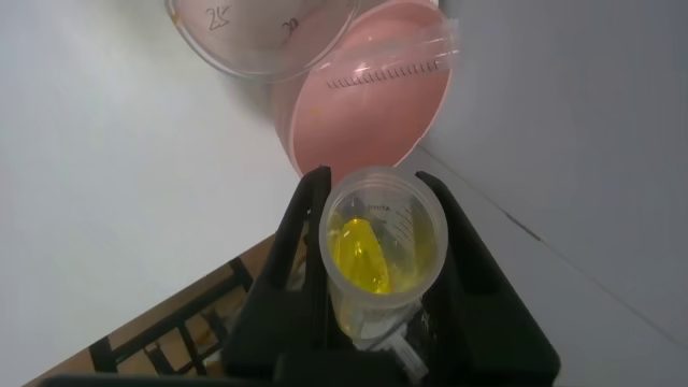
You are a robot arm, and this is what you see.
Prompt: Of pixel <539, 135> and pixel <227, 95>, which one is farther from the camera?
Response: pixel <539, 135>

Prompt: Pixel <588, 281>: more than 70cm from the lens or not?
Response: no

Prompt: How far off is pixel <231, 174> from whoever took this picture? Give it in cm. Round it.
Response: 30cm

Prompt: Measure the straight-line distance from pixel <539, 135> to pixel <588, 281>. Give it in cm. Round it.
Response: 17cm

